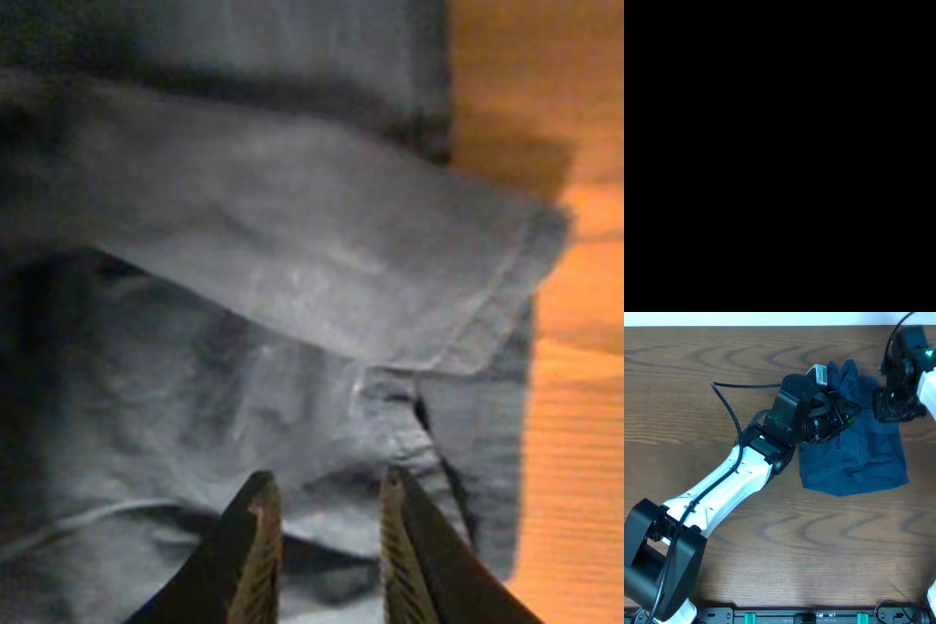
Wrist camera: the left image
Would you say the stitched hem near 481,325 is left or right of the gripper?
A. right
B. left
A.
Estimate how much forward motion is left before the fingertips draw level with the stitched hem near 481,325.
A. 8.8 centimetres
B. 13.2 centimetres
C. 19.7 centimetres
A.
